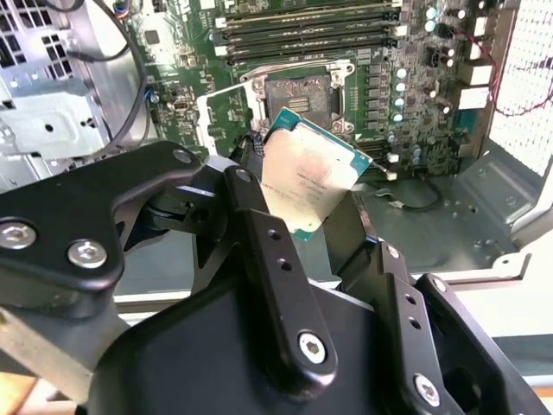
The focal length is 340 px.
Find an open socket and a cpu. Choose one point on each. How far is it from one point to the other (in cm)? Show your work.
Open socket: at (298, 96), depth: about 31.6 cm
Cpu: at (310, 181), depth: about 15.3 cm
Offset across the image: about 9.0 cm
Depth offset = 31.6 - 15.3 = 16.3 cm
Total distance = sqrt(offset across the image^2 + depth offset^2) = sqrt(9.0^2 + 16.3^2) = 18.6 cm
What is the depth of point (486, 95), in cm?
28.6
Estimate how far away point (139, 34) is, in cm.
29.2
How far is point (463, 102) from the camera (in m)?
0.290
